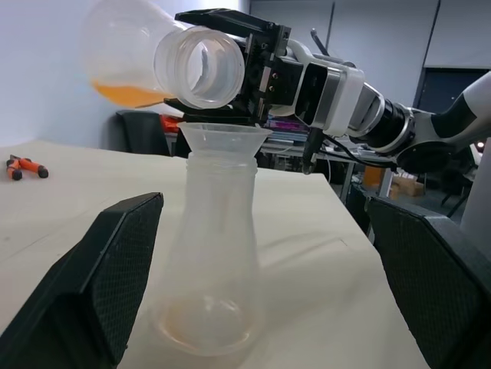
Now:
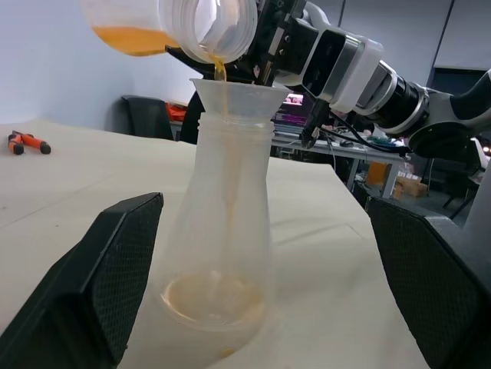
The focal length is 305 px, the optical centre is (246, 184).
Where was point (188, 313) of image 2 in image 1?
[183, 338]
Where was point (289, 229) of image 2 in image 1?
[281, 245]
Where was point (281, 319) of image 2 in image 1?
[272, 339]
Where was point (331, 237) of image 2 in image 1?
[322, 251]
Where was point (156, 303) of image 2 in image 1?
[153, 330]
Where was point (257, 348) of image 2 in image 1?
out of view
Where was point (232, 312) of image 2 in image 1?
[224, 335]
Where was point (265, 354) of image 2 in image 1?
out of view
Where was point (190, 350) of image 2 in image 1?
out of view
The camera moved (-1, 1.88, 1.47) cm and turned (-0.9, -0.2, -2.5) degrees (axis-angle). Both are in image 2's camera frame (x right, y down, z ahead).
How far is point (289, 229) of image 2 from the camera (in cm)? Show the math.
Match in image 1: (281, 245)
Lens distortion: small
With the camera's turn undone = (281, 245) rotated by (0.9, 0.2, 2.5) degrees = (279, 242)
Shift in y = 242 − 229 = 13 px
Pixels from centre = 242 − 184 = 58 px
Depth = (focal length × move down − pixels from centre × move ahead) / shift = (305 × 1.88 − 58 × 1.47) / 13 = (573.4 − 85.26) / 13 = 488.14 / 13 = 37.5 cm
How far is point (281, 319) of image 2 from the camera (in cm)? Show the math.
Match in image 1: (272, 339)
Lens distortion: small
With the camera's turn undone = (272, 339) rotated by (0.9, 0.2, 2.5) degrees = (266, 334)
Shift in x = 266 − 281 = -15 px
Pixels from centre = 266 − 246 = 20 px
Depth = (focal length × move right − pixels from centre × move ahead) / shift = (305 × (-1) − 20 × 1.47) / (-15) = (-305 − 29.4) / (-15) = -334.4 / (-15) = 22.3 cm
